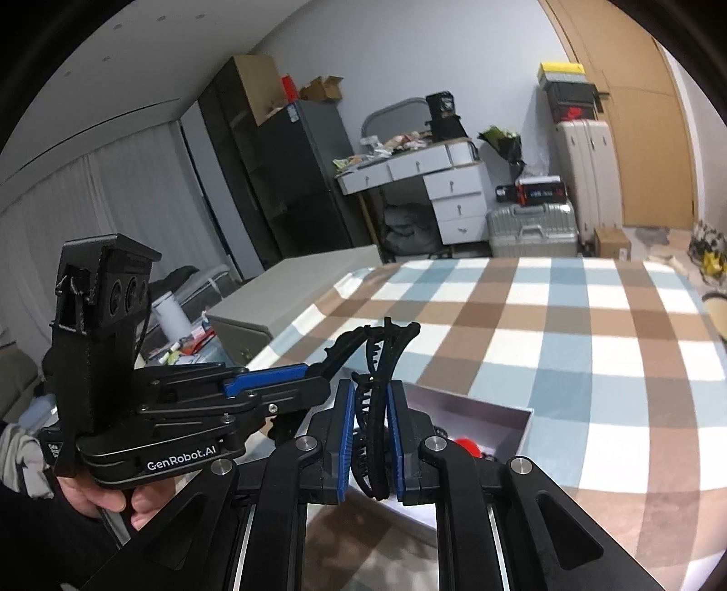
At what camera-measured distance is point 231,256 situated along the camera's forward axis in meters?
2.96

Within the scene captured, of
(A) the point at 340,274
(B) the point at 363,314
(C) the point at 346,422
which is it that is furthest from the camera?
(A) the point at 340,274

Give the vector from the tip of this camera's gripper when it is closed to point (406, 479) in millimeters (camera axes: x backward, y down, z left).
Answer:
(62, 9, -9)

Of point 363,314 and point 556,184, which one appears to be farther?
point 556,184

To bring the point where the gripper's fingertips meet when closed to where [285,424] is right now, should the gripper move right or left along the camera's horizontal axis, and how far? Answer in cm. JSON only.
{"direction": "left", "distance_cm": 5.5}

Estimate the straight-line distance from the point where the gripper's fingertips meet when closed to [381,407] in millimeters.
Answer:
16

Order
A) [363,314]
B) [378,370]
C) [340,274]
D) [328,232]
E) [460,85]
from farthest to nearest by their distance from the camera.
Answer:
[328,232]
[460,85]
[340,274]
[363,314]
[378,370]

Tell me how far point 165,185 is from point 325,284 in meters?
3.32

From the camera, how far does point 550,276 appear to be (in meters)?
0.39

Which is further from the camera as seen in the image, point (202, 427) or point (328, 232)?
point (328, 232)

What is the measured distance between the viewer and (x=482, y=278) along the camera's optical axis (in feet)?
1.50

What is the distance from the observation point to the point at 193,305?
1.44 metres

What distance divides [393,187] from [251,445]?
2.13 metres

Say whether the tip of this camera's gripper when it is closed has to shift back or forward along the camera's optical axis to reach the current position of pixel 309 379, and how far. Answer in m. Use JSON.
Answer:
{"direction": "forward", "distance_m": 0.028}

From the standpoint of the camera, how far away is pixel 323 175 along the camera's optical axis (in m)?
1.79

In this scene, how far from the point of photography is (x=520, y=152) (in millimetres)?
1353

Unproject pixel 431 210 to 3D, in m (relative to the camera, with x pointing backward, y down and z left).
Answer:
(-1.885, -0.761, -0.432)

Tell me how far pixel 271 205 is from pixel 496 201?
1900 mm

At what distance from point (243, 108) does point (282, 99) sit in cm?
35.9

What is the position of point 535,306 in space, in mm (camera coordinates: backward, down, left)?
(-340, -14, -227)

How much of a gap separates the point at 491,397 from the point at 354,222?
1.97 metres

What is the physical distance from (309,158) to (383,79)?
87.1 cm

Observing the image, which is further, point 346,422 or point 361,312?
point 361,312

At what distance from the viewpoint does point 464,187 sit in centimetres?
143.1

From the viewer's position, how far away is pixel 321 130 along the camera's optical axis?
1734mm

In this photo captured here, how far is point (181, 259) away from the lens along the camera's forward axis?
270.8 cm

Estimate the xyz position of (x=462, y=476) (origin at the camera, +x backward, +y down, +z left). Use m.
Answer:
(-0.062, 0.042, -0.024)
